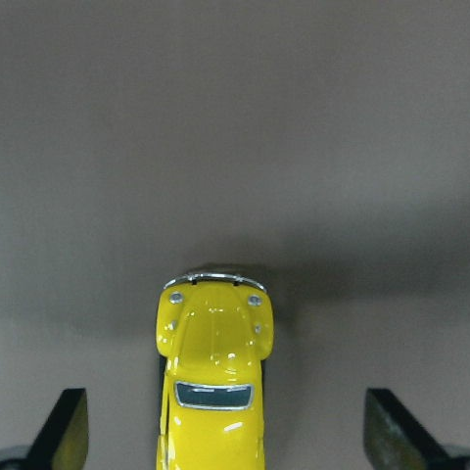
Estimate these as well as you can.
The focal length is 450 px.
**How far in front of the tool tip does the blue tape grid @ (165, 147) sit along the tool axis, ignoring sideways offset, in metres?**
0.042 metres.

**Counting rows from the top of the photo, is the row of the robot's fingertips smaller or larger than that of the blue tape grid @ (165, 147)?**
Larger.

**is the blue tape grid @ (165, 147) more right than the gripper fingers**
No.

